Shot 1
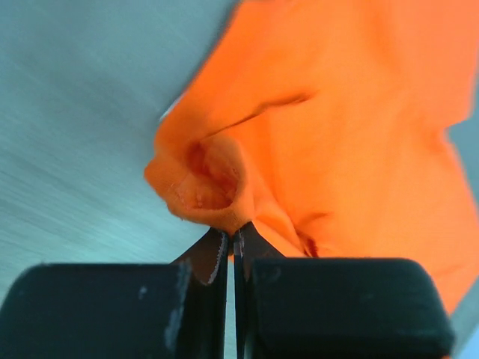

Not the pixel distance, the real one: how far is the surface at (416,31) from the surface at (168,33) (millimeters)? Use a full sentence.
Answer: The surface at (416,31) and the surface at (168,33) sit about 234 mm from each other.
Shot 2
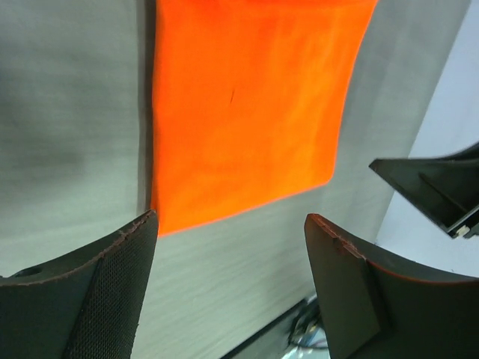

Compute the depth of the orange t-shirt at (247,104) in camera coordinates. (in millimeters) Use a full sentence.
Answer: Looking through the camera, the orange t-shirt at (247,104) is about 222 mm away.
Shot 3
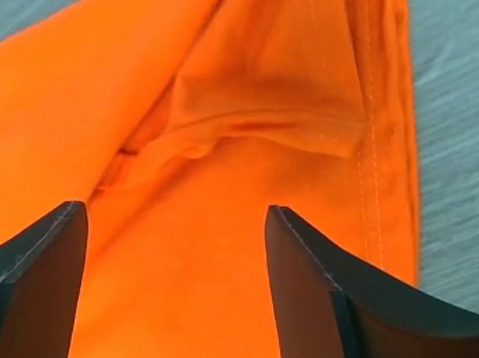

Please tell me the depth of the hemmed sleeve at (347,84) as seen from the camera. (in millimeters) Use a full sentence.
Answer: The range from the camera to the hemmed sleeve at (347,84) is 209 mm.
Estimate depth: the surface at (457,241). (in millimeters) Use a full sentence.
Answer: The range from the camera to the surface at (457,241) is 220 mm.
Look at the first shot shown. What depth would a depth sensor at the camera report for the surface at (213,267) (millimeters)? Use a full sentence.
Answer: The estimated depth of the surface at (213,267) from the camera is 78 mm.
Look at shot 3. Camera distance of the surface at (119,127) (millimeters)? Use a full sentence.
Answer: Measured from the camera, the surface at (119,127) is 232 mm away.
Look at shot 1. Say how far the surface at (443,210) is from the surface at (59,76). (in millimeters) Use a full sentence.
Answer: The Euclidean distance from the surface at (443,210) to the surface at (59,76) measures 448 mm.
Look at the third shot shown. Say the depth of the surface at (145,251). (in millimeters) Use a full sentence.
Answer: Judging by eye, the surface at (145,251) is 259 mm from the camera.
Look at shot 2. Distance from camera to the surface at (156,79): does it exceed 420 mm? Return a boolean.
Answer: false
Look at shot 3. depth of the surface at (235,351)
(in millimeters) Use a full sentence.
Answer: The camera is separated from the surface at (235,351) by 260 mm.
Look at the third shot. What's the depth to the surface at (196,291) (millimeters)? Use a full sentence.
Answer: In camera coordinates, the surface at (196,291) has a depth of 257 mm.
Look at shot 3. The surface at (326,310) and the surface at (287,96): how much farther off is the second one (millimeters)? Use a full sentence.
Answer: How much farther the surface at (287,96) is than the surface at (326,310) from the camera: 115 mm.
